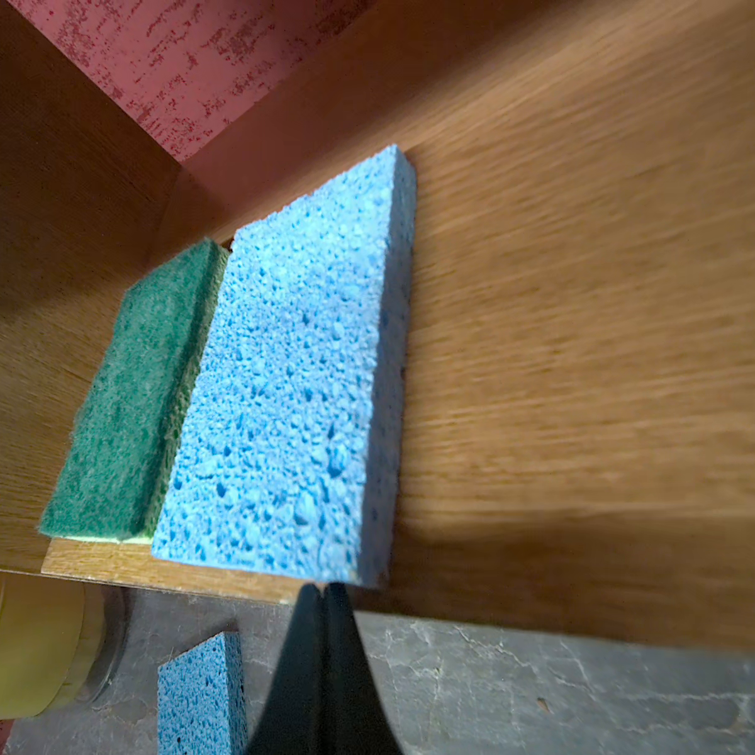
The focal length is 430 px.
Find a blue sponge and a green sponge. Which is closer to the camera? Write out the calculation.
Blue sponge: pixel (282, 491), depth ≈ 10.5 cm
Green sponge: pixel (106, 501), depth ≈ 14.6 cm
Compare the depths: 10.5 < 14.6
Answer: blue sponge
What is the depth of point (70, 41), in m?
0.419
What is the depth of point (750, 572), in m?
0.062
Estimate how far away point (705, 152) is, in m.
0.089
